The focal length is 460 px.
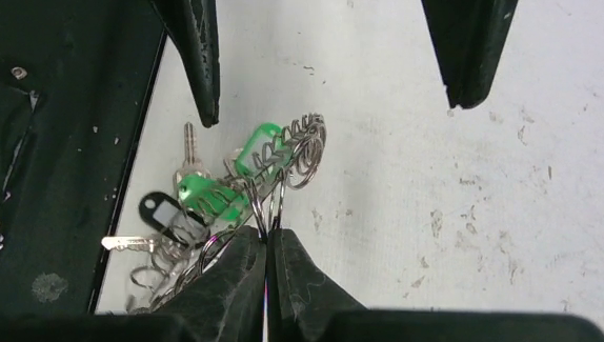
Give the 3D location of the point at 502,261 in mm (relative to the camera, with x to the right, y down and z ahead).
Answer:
(158, 72, 367)

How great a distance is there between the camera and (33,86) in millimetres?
276

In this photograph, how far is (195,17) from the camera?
12.6 centimetres

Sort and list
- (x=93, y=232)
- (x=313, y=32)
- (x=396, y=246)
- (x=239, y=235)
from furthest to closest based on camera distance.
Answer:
(x=313, y=32)
(x=396, y=246)
(x=93, y=232)
(x=239, y=235)

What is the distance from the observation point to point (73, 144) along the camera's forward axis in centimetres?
27.4

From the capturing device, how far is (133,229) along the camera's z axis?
272 mm

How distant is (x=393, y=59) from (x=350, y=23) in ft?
0.153

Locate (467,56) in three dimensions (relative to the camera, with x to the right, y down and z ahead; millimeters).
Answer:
(57, -39, 161)

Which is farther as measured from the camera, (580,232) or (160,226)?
(580,232)

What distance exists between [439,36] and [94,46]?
0.752ft

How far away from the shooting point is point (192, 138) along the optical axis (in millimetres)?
304

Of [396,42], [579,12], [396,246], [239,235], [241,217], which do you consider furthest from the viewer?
[579,12]

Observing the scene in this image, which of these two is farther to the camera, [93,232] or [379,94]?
[379,94]

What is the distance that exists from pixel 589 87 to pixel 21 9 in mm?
512

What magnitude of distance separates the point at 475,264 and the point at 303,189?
0.484 feet

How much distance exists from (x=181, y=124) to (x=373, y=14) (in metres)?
0.202

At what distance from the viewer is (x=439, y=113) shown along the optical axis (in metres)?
0.394

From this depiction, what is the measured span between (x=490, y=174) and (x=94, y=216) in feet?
1.020

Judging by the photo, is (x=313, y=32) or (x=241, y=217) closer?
(x=241, y=217)

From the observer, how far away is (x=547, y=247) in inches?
15.32

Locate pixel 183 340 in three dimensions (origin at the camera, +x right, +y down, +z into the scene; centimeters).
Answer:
(-1.0, 1.5, 3.9)

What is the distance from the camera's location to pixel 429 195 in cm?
36.2

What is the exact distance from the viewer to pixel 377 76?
38.3 centimetres
